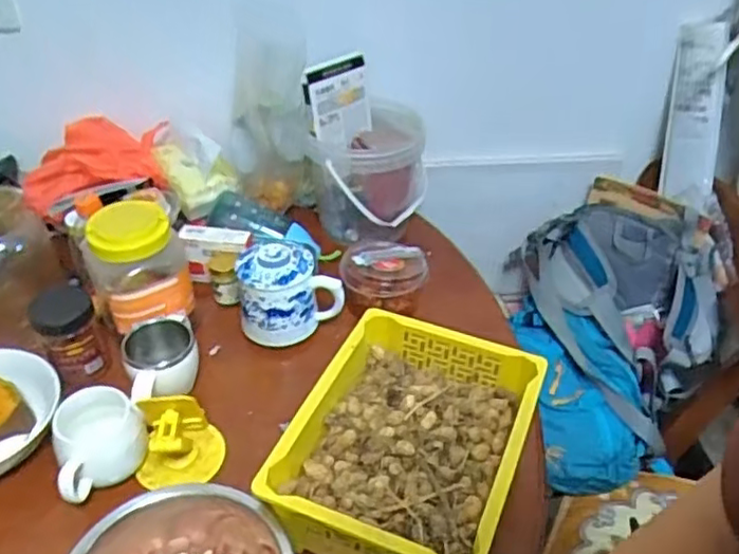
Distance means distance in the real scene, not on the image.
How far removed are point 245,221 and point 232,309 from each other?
13.8cm

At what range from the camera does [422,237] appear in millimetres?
1010

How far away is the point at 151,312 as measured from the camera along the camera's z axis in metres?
0.827

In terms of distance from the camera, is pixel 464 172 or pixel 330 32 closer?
pixel 330 32

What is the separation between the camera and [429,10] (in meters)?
0.605

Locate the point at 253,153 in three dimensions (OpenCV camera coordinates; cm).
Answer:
(-17.9, -18.9, 104.0)

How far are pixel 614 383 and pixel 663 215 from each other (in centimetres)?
28.3

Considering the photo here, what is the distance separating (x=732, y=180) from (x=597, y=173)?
8.68 inches

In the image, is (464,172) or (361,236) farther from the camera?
(464,172)

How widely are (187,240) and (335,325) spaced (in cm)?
23.4

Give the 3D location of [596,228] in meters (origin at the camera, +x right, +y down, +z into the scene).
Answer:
(0.356, -0.075, 1.058)

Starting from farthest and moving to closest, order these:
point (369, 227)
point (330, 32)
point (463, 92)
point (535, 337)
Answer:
1. point (535, 337)
2. point (369, 227)
3. point (463, 92)
4. point (330, 32)

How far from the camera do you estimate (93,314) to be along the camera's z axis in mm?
815

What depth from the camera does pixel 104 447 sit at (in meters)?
0.706

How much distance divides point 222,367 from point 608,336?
0.637m

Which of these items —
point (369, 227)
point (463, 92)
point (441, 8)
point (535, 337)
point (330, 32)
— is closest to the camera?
point (441, 8)

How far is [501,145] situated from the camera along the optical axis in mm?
1110

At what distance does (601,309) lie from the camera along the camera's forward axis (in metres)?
1.100

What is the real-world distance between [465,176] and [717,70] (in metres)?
0.397

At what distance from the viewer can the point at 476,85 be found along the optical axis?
86.4 cm

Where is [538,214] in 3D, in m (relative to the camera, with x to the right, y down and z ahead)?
(0.309, -0.115, 1.234)

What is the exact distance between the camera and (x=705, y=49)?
35.41 inches

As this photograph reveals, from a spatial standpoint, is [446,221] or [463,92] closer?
[463,92]
